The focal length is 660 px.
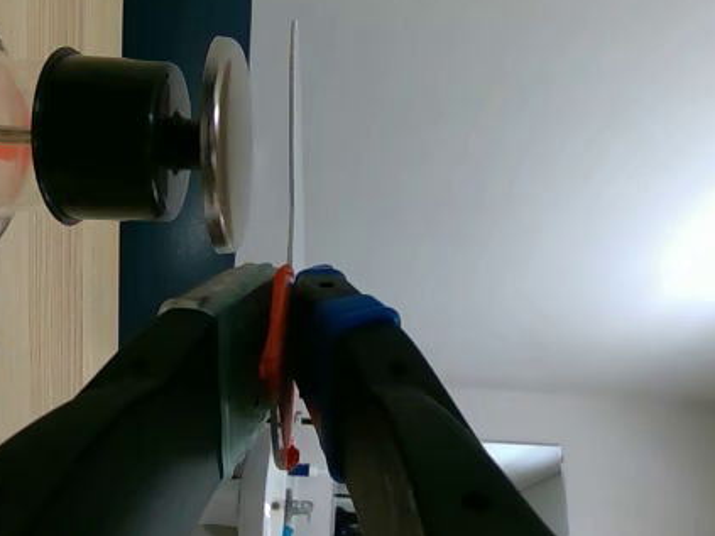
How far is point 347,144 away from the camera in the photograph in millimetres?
1342

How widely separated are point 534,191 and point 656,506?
1563 mm

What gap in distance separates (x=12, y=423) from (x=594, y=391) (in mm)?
2425

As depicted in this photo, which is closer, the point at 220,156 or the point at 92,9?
the point at 220,156

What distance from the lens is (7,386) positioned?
35.5 centimetres

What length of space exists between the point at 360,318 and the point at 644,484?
2669mm

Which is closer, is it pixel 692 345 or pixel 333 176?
pixel 333 176

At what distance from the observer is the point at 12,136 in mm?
134

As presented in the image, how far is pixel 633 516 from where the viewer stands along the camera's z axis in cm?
238.0

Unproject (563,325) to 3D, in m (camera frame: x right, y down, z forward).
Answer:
(0.628, 0.175, 2.021)

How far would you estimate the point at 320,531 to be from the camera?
2347 mm

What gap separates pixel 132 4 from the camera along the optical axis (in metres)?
0.565

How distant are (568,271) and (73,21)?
1.526 meters

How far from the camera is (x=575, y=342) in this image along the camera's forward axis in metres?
2.130

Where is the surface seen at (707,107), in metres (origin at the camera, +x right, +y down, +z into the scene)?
(0.637, -0.293, 1.202)

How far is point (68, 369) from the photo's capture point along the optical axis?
1.427 ft

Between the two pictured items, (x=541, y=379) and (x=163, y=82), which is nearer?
(x=163, y=82)

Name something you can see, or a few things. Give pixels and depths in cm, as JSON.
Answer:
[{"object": "black stopper", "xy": [103, 136], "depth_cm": 13.4}, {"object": "metal plate", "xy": [222, 149], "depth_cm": 13.3}]
